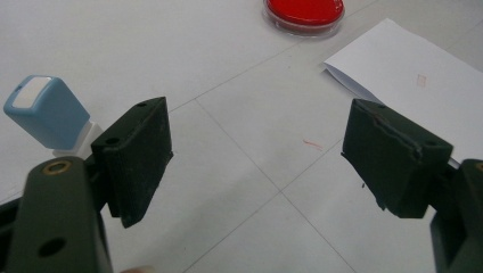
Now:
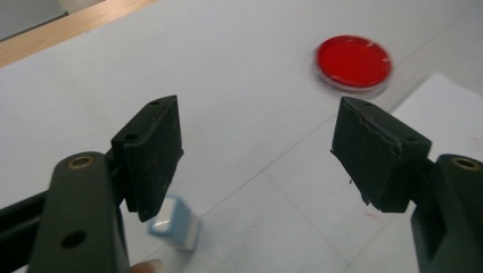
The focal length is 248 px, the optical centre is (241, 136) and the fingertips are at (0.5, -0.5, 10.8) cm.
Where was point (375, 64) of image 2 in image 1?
[327, 2]
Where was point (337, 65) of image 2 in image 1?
[290, 6]
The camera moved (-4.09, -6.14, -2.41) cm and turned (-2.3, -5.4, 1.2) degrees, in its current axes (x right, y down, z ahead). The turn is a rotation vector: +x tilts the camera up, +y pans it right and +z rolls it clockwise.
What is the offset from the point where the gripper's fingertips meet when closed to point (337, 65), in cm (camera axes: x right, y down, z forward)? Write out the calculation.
Match in image 1: (290, 6)
Lens distortion: small
Without the rotation = (290, 6) rotated by (2.3, 5.4, -1.2) degrees = (313, -12)
Parallax in y = -12 - 65 = -77 px
Pixels from centre = -12 - 136 = -148 px
Depth = (focal length * move down - pixels from centre * move ahead) / parallax = (248 * (-6.14) - (-148) * (-2.41)) / (-77) = (-1522.72 - 356.68) / (-77) = -1879.4 / (-77) = 24.4 cm
Right of the camera = (x - centre x) * depth / focal length = (337 - 241) * 24.4 / 248 = 9.4 cm
Down from the camera = (y - centre y) * depth / focal length = (65 - 136) * 24.4 / 248 = -7.0 cm
From the fingertips = (right, down, depth) - fingertips = (9.4, -7.0, 24.4) - (0.5, -0.5, 10.8) = (8.9, -6.5, 13.6) cm
Between the fingers? no
